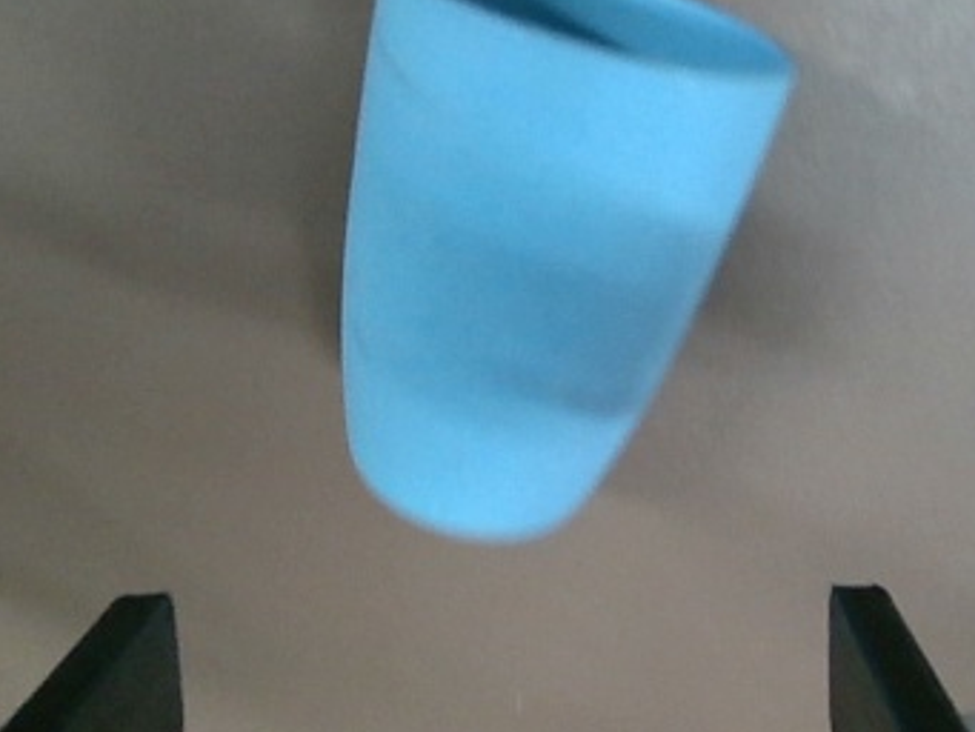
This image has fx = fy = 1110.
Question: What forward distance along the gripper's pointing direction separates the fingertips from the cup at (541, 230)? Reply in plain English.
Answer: Ignoring sideways offset, the cup at (541, 230) is ahead of the fingertips along the gripper's pointing direction by 0.9 in.

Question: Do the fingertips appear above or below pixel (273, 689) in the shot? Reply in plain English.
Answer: In the shot, the fingertips are above pixel (273, 689).

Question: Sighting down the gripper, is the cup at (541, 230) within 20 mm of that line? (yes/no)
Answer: no

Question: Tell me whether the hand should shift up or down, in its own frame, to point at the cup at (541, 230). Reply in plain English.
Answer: In the gripper's own frame, pointing straight at the cup at (541, 230) requires the gripper to move up.

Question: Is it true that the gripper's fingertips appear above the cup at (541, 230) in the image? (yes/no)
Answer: No.

